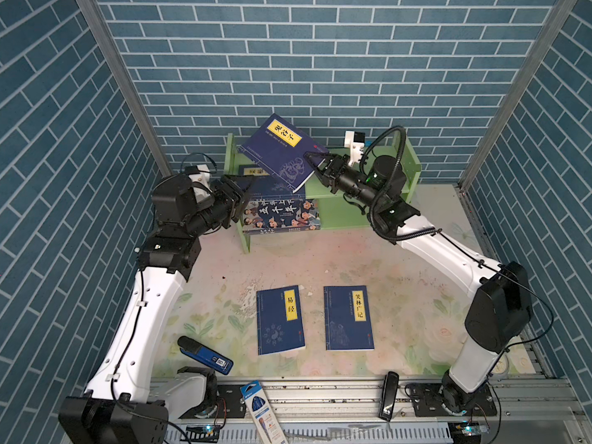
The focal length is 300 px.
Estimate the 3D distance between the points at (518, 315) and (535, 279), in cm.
51.5
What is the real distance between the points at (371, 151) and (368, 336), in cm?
50.2
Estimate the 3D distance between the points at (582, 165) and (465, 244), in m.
0.422
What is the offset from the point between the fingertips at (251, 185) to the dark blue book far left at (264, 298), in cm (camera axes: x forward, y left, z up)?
22.8, 0.3, -32.2
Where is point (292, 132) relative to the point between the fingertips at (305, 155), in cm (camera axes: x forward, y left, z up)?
2.6, 3.2, 6.1
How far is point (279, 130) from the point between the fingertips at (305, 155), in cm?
10.1
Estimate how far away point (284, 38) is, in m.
0.855
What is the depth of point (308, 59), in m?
0.901
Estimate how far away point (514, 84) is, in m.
0.944
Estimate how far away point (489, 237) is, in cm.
113.1
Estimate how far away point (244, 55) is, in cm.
89.4
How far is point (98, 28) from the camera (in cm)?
81.3
